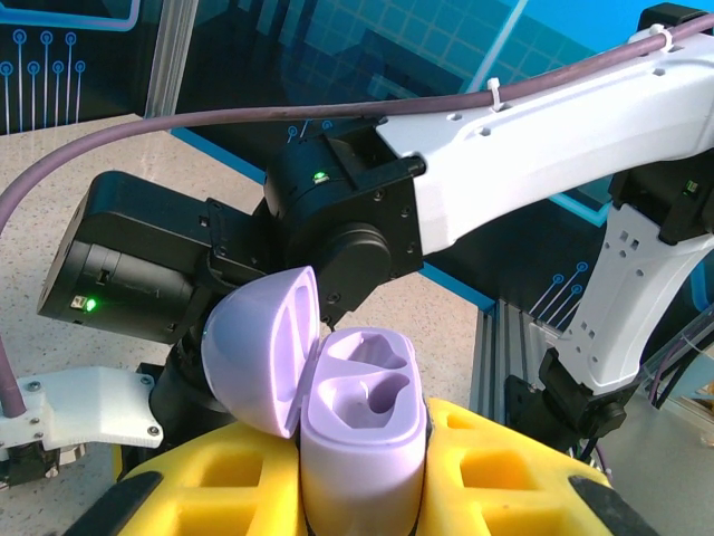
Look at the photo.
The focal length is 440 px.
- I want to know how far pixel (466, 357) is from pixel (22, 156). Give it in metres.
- ~0.648 metres
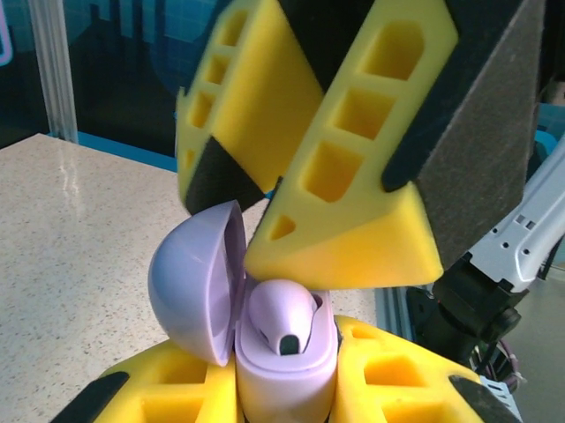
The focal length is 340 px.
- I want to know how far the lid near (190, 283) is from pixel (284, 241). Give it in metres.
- ~0.019 metres
